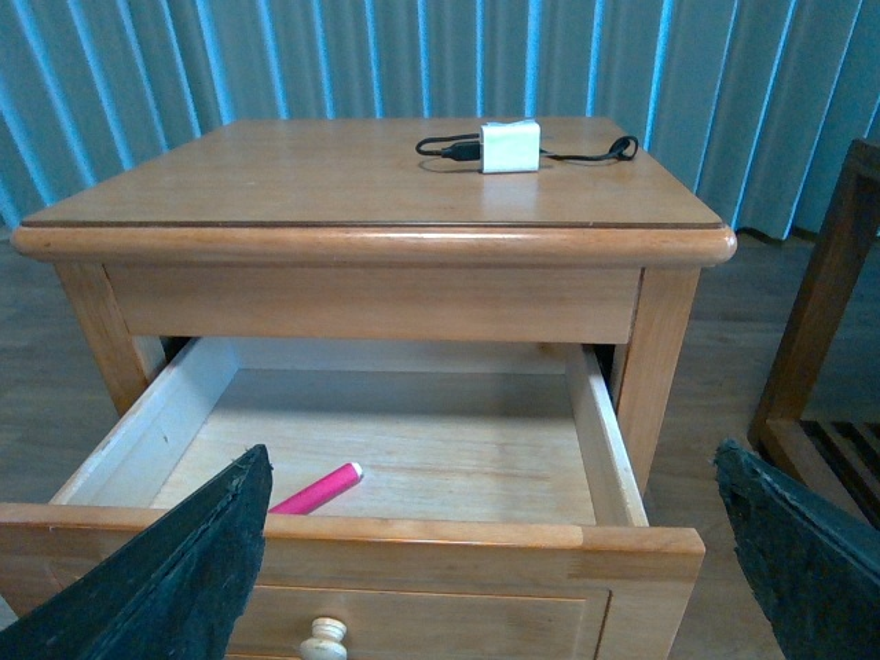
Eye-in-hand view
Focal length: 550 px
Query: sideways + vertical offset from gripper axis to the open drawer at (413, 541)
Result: To center the open drawer at (413, 541) on the tool axis, the gripper moves 21 millimeters to the left and 135 millimeters down.
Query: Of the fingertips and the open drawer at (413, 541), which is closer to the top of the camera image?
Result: The fingertips are closer to the top edge than the open drawer at (413, 541).
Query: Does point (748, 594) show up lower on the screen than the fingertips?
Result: Yes.
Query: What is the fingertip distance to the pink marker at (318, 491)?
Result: The pink marker at (318, 491) is 342 millimeters away.
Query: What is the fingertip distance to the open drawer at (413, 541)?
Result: The open drawer at (413, 541) is 165 millimeters away.
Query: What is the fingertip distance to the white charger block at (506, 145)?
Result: The white charger block at (506, 145) is 387 millimeters away.
